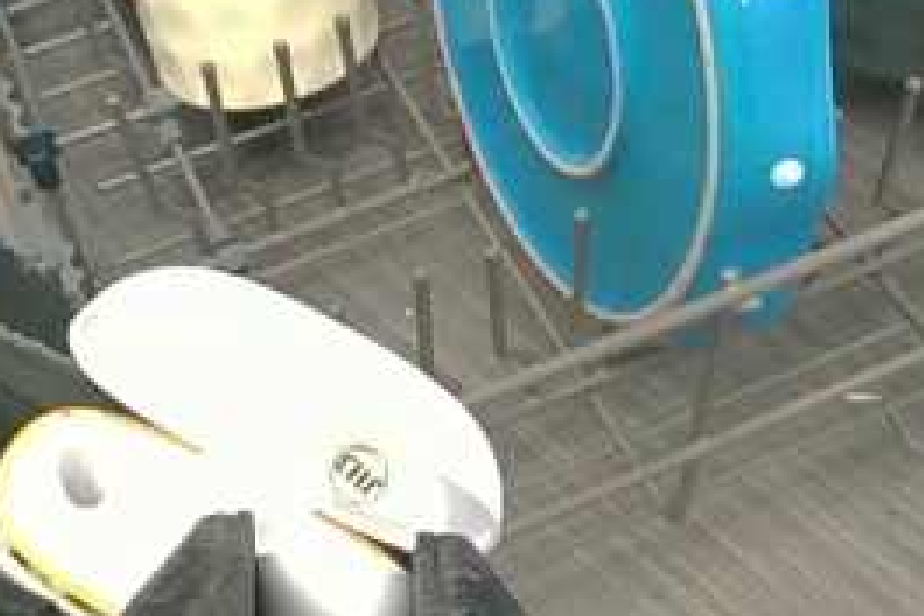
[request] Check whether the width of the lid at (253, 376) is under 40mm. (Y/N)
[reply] Y
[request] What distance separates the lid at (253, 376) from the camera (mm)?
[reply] 152
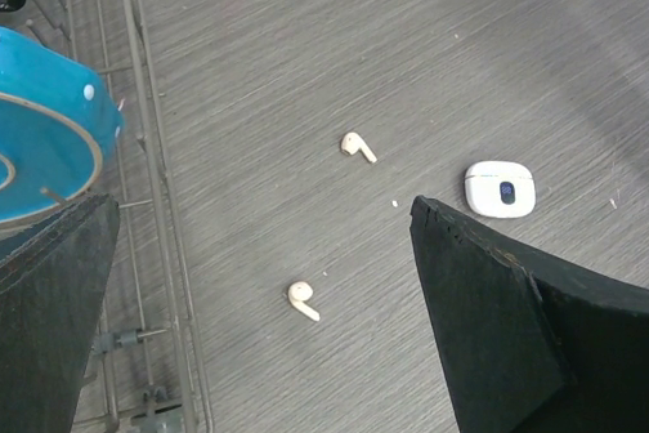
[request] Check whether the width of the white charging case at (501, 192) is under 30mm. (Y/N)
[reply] N
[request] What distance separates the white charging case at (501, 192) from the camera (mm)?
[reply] 391
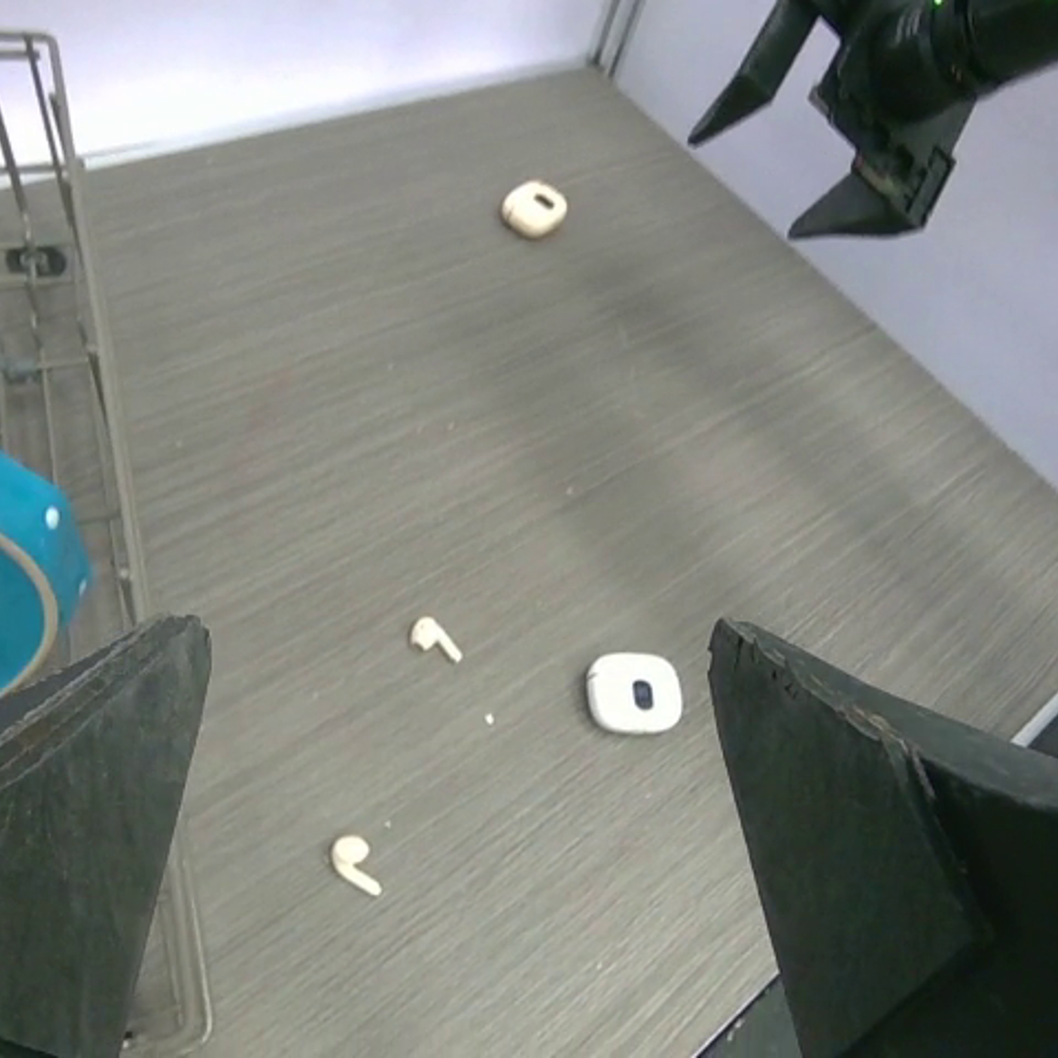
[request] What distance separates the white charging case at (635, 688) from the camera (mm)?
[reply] 482
